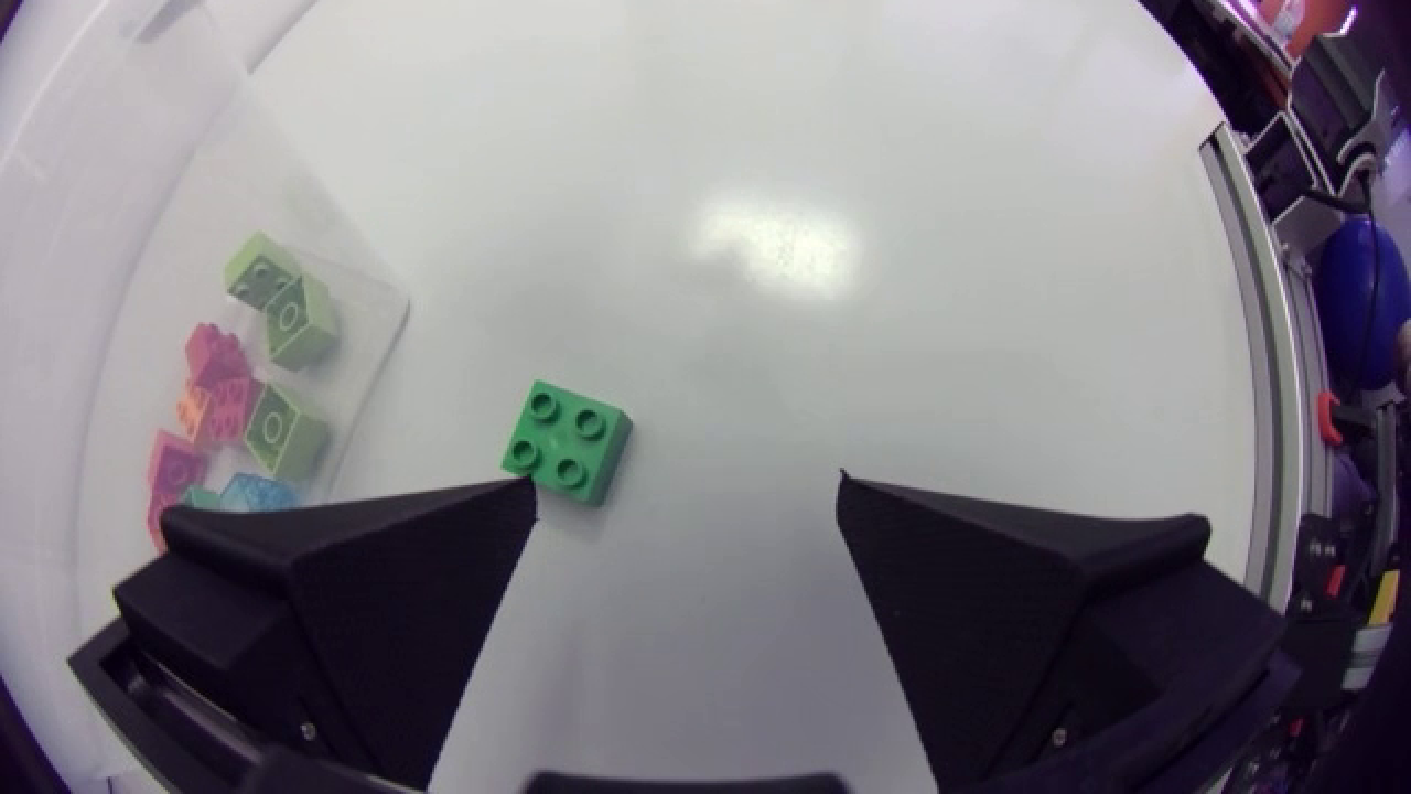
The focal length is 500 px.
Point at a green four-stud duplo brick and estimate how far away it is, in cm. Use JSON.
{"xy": [569, 442], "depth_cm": 15.1}
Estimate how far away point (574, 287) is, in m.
0.189
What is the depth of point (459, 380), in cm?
18.1
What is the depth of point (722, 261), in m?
0.187
